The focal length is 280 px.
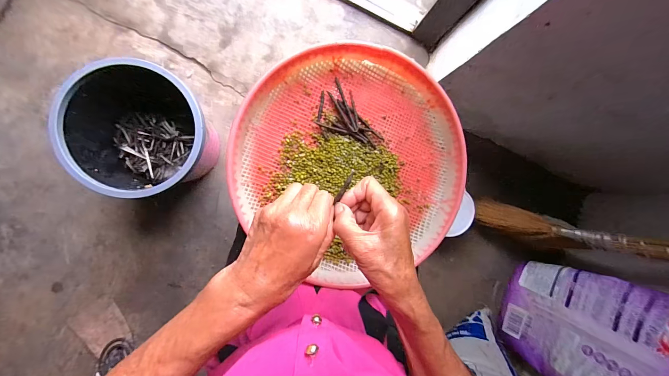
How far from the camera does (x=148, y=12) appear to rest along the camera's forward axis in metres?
0.764

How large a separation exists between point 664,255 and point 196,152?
103.0 centimetres

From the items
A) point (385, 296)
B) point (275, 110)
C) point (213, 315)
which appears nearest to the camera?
point (213, 315)

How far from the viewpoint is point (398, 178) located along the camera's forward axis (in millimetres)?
469

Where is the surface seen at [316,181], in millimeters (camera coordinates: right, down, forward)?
(-28, -10, 434)

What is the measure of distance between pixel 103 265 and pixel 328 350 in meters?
0.827

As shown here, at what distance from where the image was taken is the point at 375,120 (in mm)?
456

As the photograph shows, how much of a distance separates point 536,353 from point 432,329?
835mm

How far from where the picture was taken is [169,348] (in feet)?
0.787

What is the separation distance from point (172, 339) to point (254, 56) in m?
0.735

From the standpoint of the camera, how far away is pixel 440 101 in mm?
440

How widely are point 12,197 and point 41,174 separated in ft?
0.348

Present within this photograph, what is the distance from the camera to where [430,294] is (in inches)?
37.41

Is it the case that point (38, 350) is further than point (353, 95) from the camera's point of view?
Yes

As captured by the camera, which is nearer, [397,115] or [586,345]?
[397,115]

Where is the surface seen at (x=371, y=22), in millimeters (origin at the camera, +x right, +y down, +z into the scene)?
(109, -482, 829)

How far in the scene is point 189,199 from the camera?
801 mm

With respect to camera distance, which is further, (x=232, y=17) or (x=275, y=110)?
(x=232, y=17)

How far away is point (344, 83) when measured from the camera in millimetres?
443

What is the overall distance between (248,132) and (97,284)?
70.9 cm

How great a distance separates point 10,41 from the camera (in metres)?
0.740

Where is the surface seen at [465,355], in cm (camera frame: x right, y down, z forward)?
(36.8, 47.0, 79.8)

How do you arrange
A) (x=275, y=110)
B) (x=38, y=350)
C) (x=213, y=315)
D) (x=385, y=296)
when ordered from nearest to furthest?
(x=213, y=315) → (x=385, y=296) → (x=275, y=110) → (x=38, y=350)
